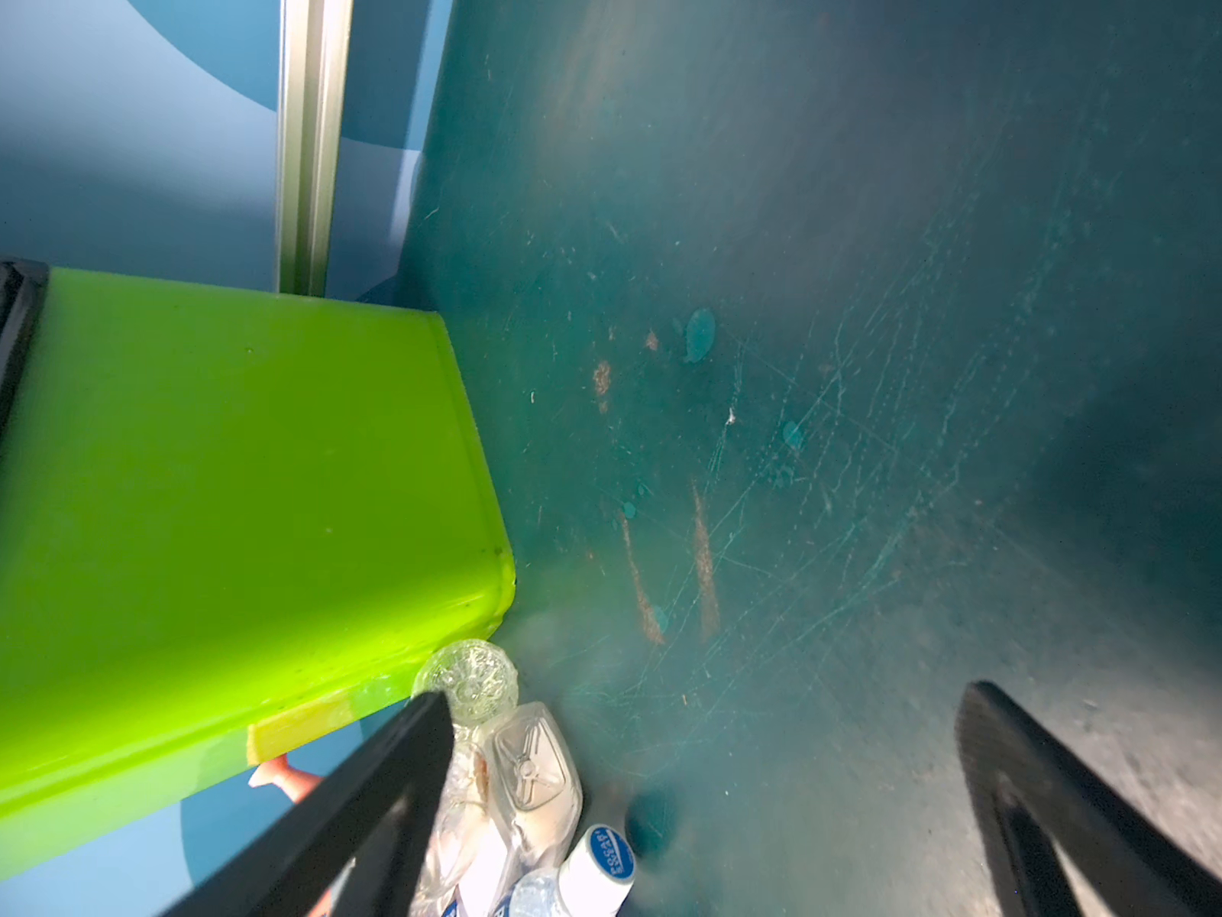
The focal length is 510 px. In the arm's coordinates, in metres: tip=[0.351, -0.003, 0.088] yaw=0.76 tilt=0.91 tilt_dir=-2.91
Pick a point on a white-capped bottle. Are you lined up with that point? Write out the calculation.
White-capped bottle: pixel (554, 886)
Where the gripper would land if it went straight down: (878, 598)
Offset right in the image ≈ -0.140 m
Offset up in the image ≈ -0.161 m
Image right, in the arm's axes = (cos(yaw), sin(yaw)) = (cos(0.76), sin(0.76)) = (0.725, 0.689)
Image up, in the arm's axes = (-sin(yaw), cos(yaw)) = (-0.689, 0.725)
Move = offset right × image right + offset up × image up = -0.140 × (0.725, 0.689) + (-0.161) × (-0.689, 0.725) = (0.009, -0.213) m
Target = tip + move = (0.351, -0.003) + (0.009, -0.213) = (0.360, -0.216) m
Length of the move = √(0.009² + (-0.213)²) = 0.213 m
Lined up (within 0.02 m)? 0.213 ≥ 0.02, so no
